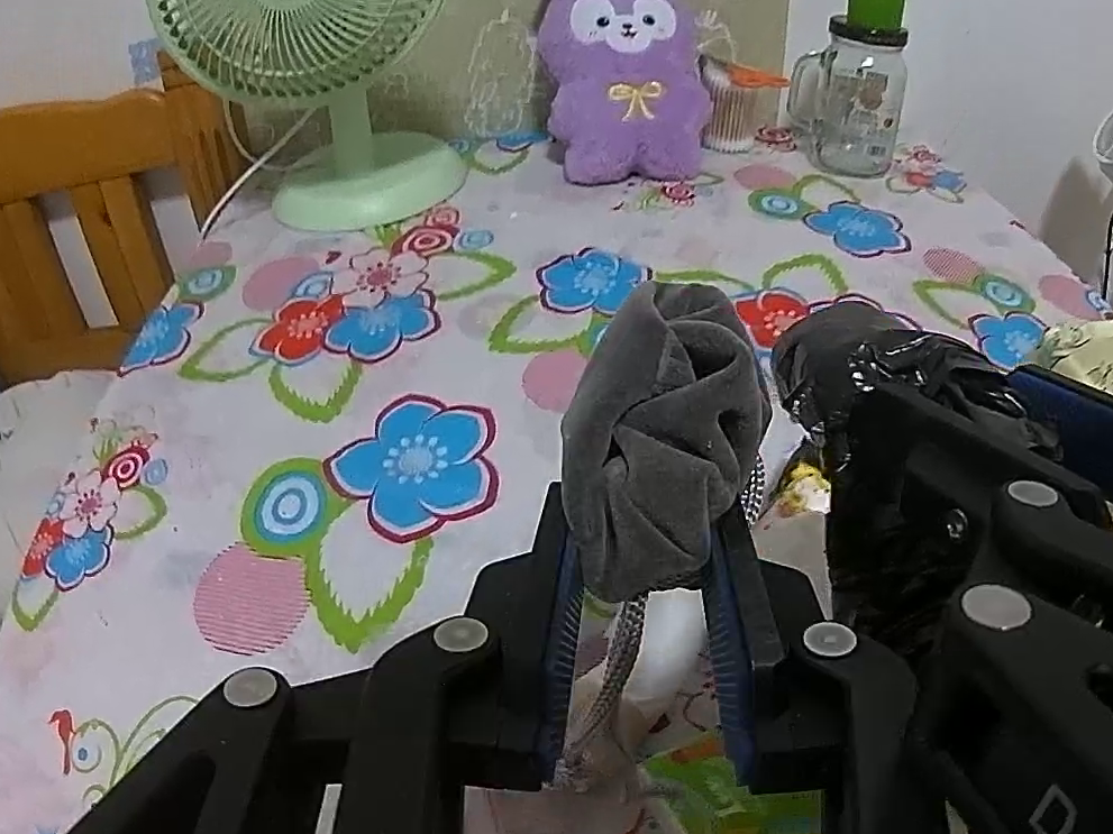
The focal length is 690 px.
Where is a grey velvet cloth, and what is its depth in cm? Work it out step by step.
Position in the image: (663, 425)
Endpoints: (589, 588), (726, 297)
Size in the image = sqrt((726 - 589)^2 + (588 - 297)^2) = 322 px
Real size: about 5.5 cm
Distance = focal length * real size / size in the image = 690 * 5.5 / 322 = 11.8 cm
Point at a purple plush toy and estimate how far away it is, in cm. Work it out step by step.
Position in the image: (619, 40)
Endpoints: (552, 78), (697, 58)
Size in the image = sqrt((697 - 552)^2 + (78 - 58)^2) = 146 px
Real size: about 12.4 cm
Distance = focal length * real size / size in the image = 690 * 12.4 / 146 = 58.6 cm
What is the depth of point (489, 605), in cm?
8.7
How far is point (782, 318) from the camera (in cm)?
41.5
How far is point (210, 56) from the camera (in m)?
0.373
